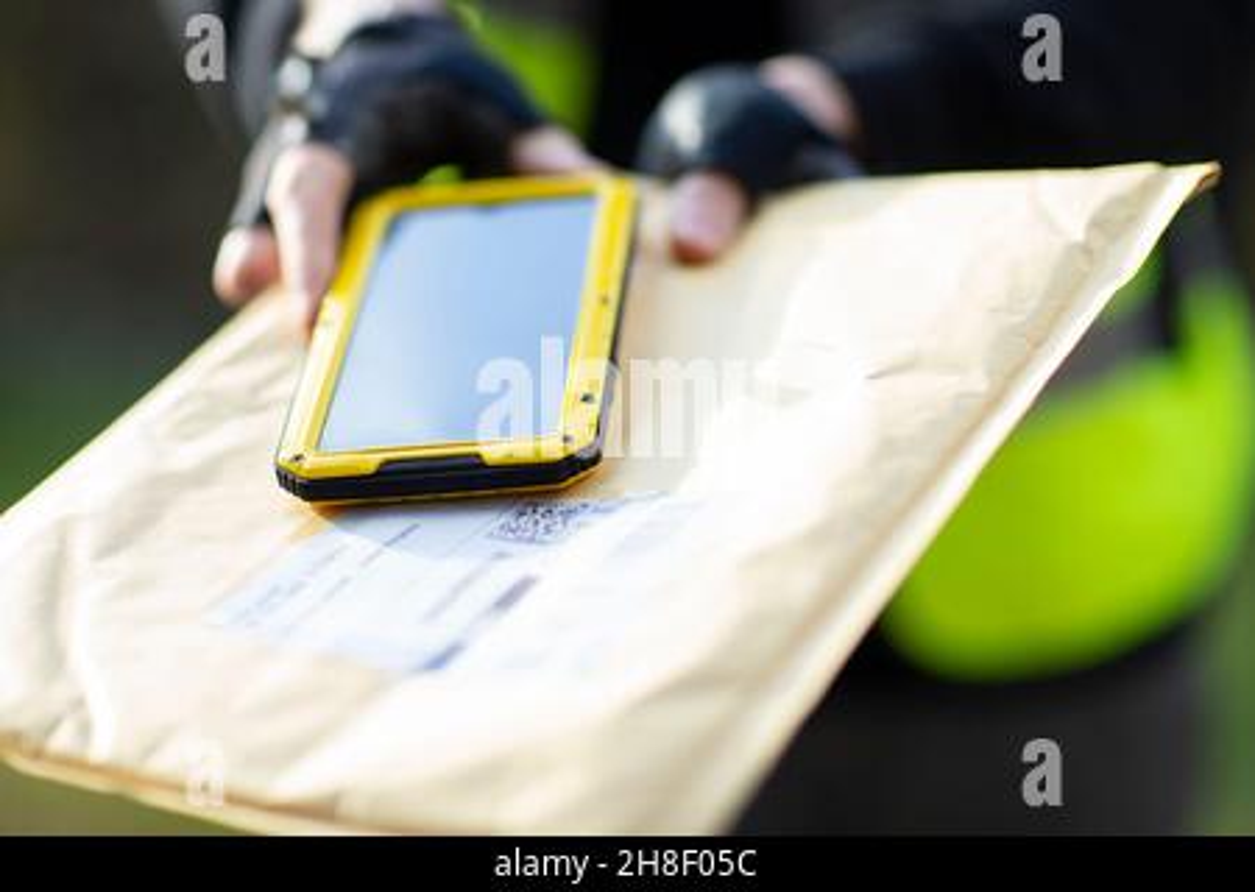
The front-to-back separation from the white shipping label at (464,586) back to the yellow rugged tablet at (464,341) is 8 centimetres.
The front-to-back separation from the blank screen at (461,321) back to the black glove at (391,110) is 9 centimetres.
The front-to-back separation from the surface at (902,330) back to the surface at (893,65) is 17 centimetres.
The front-to-back separation from the surface at (458,614) back to the surface at (729,305) is 9 centimetres.
